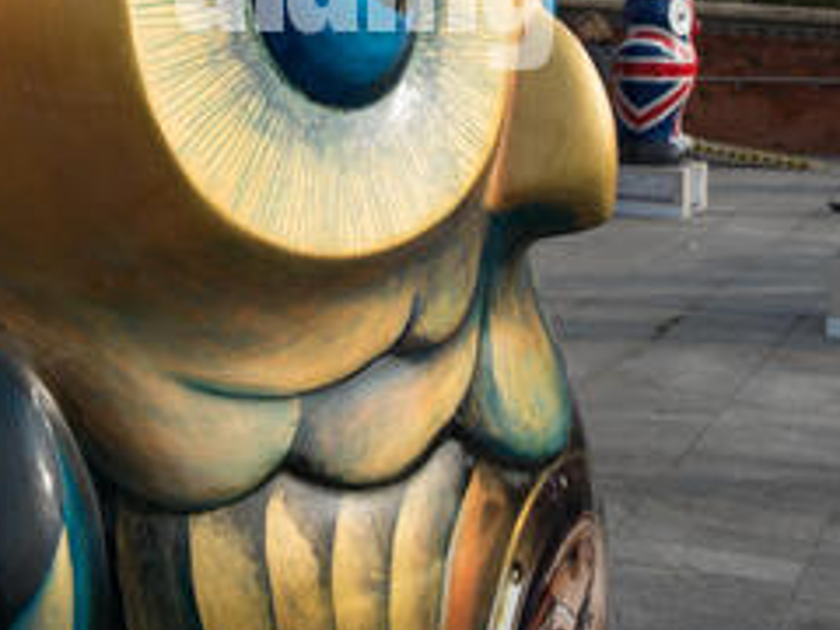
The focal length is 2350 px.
Nearer to camera: the owl beak at (558, 141), or the point at (131, 418)? Return JSON.
Answer: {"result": "point at (131, 418)"}
What's the camera depth reading for the point at (1, 292), in m? Return JSON.
Answer: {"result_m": 1.51}
how far between the point at (50, 33) and the owl beak at (558, 141)
Measure in m. Return JSON.
Answer: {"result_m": 0.48}
If you stretched a string from the point at (250, 540) straight to the point at (1, 292), how long would it be, in m? Return JSON.
Answer: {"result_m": 0.25}
What is the depth value of the point at (250, 540), in m? Return JSON.
Answer: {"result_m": 1.58}
If I'm looking through this camera, how far away is the point at (50, 33), in m? Return JSON.
Answer: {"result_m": 1.48}
